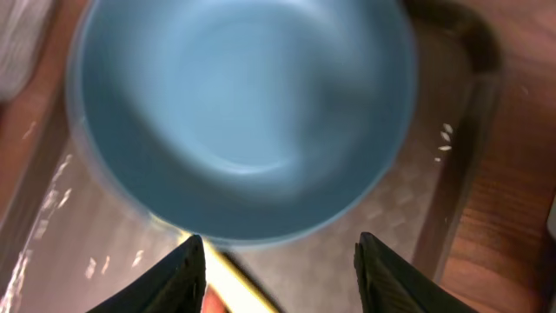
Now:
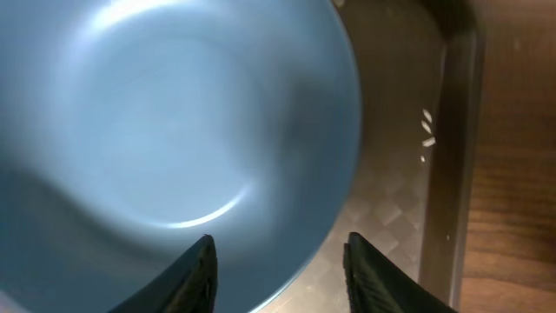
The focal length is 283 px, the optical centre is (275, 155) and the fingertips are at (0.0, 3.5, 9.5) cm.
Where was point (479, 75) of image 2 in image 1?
[494, 107]
